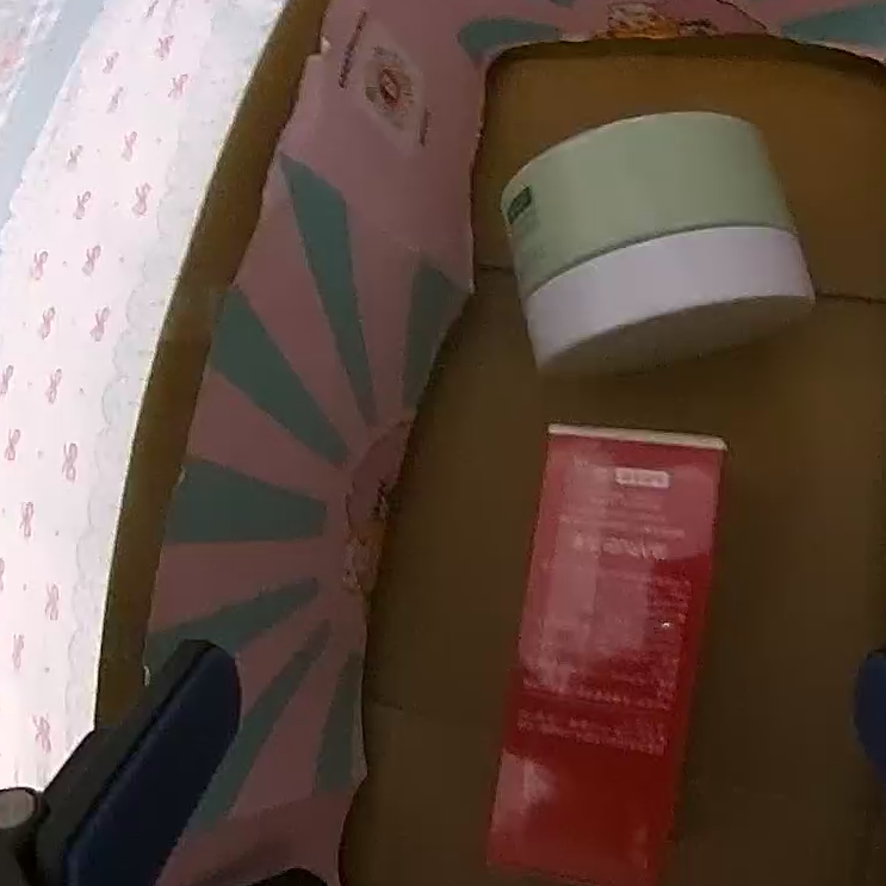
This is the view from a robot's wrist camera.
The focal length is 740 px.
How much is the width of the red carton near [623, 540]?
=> Around 1.6 inches, I'd say.
